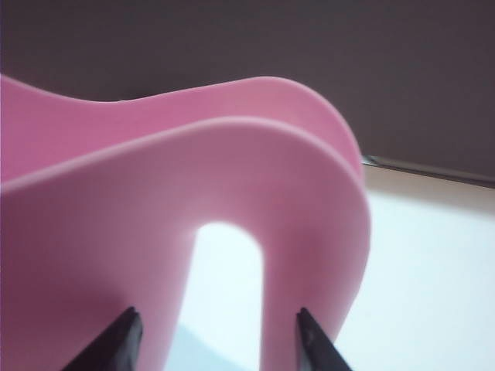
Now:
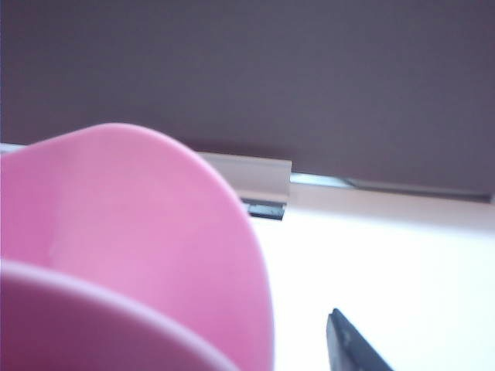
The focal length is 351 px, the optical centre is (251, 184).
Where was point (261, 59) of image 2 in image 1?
[298, 32]
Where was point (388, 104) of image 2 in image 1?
[418, 85]
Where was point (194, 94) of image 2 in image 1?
[231, 63]
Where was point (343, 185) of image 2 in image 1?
[366, 161]
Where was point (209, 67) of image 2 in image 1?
[247, 38]
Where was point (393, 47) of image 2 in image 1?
[428, 29]
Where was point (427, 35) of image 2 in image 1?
[463, 20]
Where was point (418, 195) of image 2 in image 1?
[438, 177]
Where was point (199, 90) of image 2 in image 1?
[237, 59]
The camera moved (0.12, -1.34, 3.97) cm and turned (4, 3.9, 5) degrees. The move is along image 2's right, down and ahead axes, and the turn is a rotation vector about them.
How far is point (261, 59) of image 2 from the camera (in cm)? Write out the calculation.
Match in image 1: (298, 32)
Lens distortion: small
Without the rotation = (298, 32) rotated by (-4, -3.9, -5) degrees = (261, 59)
Shift in x = 261 - 261 = 0 px, too small to triangulate
Estimated depth ≈ 52.3 cm
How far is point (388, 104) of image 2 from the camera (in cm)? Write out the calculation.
Match in image 1: (418, 85)
Lens distortion: small
Without the rotation = (418, 85) rotated by (-4, -3.9, -5) degrees = (379, 101)
Shift in x = 379 - 388 = -9 px, too small to triangulate
Estimated depth ≈ 51.6 cm
